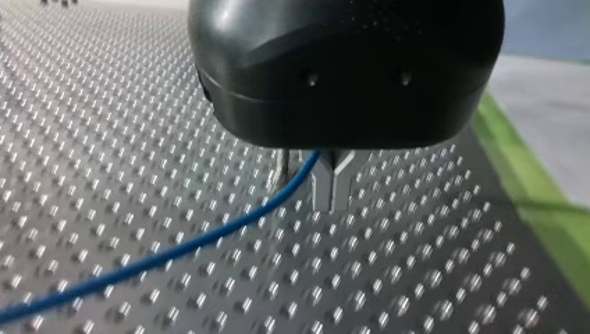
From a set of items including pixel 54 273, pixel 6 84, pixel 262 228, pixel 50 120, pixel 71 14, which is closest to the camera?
pixel 54 273

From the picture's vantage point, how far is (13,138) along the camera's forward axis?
0.938 feet

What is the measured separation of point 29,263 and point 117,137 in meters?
0.13

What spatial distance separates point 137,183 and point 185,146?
5.4 cm

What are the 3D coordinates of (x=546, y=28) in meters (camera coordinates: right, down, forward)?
(0.411, -0.253, 0.707)

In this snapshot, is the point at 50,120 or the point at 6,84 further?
the point at 6,84

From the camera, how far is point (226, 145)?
1.005 feet

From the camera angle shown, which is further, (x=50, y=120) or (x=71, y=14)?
(x=71, y=14)

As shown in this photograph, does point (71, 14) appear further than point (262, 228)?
Yes

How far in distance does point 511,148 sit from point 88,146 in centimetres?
32.3

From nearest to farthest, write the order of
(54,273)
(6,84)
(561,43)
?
(54,273) < (6,84) < (561,43)

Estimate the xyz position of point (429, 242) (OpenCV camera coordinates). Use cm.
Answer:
(7.2, 3.5, 23.4)

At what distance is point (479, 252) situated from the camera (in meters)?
0.23

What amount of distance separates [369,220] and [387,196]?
0.098 feet

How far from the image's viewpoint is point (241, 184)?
0.872 ft

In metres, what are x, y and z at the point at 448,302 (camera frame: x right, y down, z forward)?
(0.069, 0.057, 0.198)

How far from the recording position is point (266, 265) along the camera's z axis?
20.7cm

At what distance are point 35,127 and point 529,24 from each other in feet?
2.40

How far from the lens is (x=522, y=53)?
685 mm

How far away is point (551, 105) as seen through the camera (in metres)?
0.47

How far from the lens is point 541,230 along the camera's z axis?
0.26 m

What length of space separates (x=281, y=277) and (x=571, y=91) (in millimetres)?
500

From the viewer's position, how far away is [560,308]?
0.662 ft
